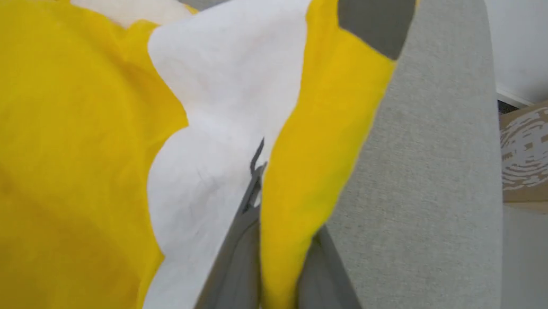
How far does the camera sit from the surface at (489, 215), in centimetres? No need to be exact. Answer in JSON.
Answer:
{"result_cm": 23}
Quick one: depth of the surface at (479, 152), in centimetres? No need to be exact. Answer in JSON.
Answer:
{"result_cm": 24}
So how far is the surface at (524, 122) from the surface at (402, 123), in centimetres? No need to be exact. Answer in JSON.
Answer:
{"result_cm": 67}
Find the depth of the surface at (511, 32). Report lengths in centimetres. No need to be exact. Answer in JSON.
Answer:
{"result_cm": 46}
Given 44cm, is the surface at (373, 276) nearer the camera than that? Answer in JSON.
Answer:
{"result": true}
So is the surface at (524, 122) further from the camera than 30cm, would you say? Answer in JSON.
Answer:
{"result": true}
